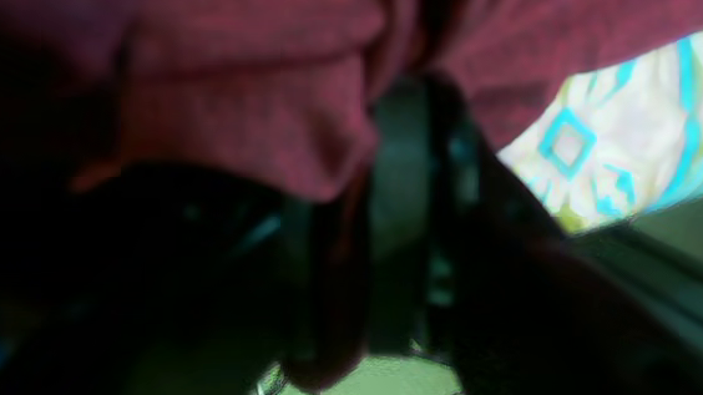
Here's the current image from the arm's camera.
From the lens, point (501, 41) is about 11.8 cm away.
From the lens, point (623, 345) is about 6.6 cm away.
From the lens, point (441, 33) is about 10.6 cm away.
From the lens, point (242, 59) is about 9.3 cm away.
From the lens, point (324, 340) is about 10.4 cm away.
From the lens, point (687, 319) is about 26.7 cm away.
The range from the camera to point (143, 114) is 9.1 cm.
